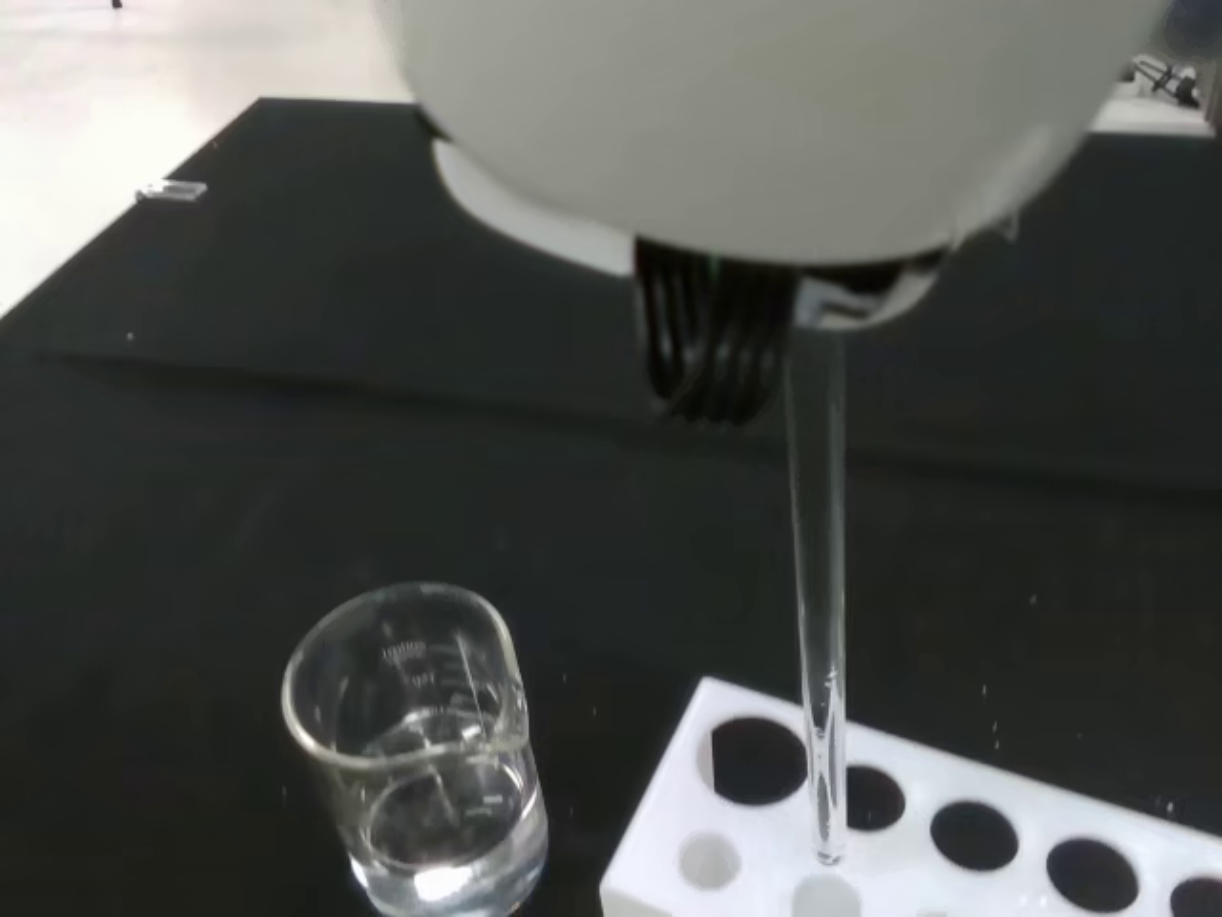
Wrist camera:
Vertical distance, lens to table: 36.0 cm
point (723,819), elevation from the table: 8.9 cm
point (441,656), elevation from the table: 6.8 cm
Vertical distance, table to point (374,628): 8.7 cm
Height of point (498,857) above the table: 3.2 cm
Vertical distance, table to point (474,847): 4.2 cm
